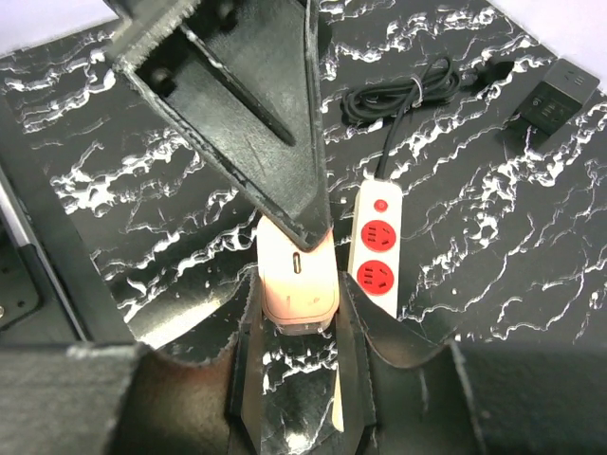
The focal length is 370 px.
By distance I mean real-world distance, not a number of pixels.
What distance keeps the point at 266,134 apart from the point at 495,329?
1.179 ft

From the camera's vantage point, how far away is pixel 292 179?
12.3 centimetres

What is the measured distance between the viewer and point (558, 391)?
0.03 m

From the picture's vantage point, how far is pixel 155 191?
1.350 feet

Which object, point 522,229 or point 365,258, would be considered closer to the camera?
point 365,258

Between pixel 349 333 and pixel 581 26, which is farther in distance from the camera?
pixel 581 26

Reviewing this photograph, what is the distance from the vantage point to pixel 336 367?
0.35 metres

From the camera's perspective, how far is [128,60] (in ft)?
0.34

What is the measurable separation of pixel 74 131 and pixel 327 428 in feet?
1.41

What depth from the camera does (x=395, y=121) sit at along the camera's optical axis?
476 mm

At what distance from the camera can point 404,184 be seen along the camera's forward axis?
0.45 m

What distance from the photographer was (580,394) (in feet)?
0.10

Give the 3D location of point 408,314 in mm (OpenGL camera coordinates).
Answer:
(104, -85, -380)

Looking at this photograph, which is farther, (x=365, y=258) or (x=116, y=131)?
(x=116, y=131)

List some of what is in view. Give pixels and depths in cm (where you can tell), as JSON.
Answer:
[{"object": "thin black cord", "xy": [397, 92]}, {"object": "pink charger block", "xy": [296, 279], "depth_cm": 13.0}, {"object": "cream power strip", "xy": [375, 248], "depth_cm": 37.2}]

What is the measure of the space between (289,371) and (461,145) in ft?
1.15

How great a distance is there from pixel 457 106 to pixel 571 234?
217 mm

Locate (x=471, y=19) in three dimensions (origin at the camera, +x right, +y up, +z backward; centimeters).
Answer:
(26.4, 34.1, -58.9)
